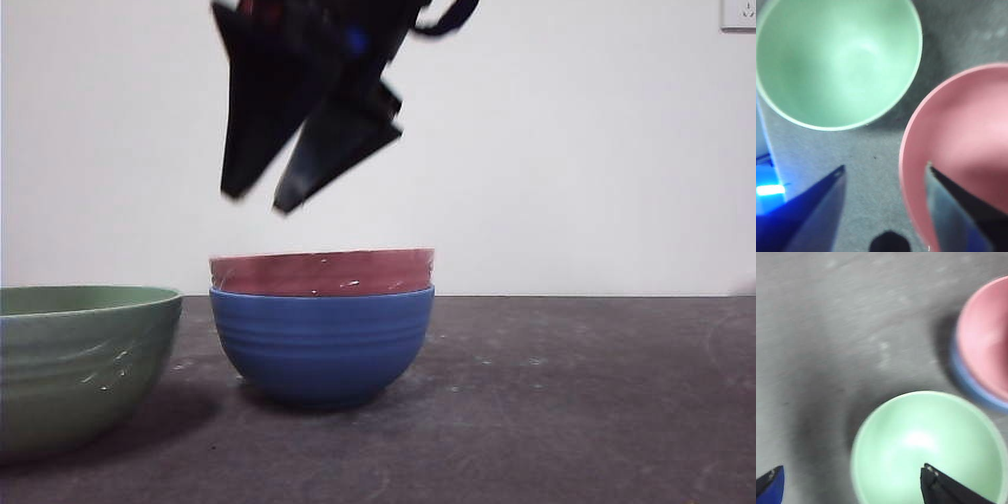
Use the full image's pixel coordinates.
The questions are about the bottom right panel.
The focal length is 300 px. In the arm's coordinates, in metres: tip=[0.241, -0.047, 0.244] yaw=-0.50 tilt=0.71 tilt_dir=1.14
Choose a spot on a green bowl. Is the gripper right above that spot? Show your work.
Green bowl: at (915, 440)
Where the gripper would land: (864, 501)
Error right in the picture ≈ 0.063 m
Error up in the picture ≈ 0.075 m
Picture right, in the arm's axes = (cos(yaw), sin(yaw)) = (cos(-0.50), sin(-0.50)) = (0.878, -0.479)
Picture up, in the arm's axes = (-sin(yaw), cos(yaw)) = (0.479, 0.878)
Move = error right × picture right + error up × picture up = 0.063 × (0.878, -0.479) + 0.075 × (0.479, 0.878) = (0.091, 0.036) m
Goal = tip + move = (0.241, -0.047) + (0.091, 0.036) = (0.332, -0.011) m
Distance to move = √(0.091² + 0.036²) = 0.098 m
Lined up (within 0.02 m)? 0.098 ≥ 0.02, so no
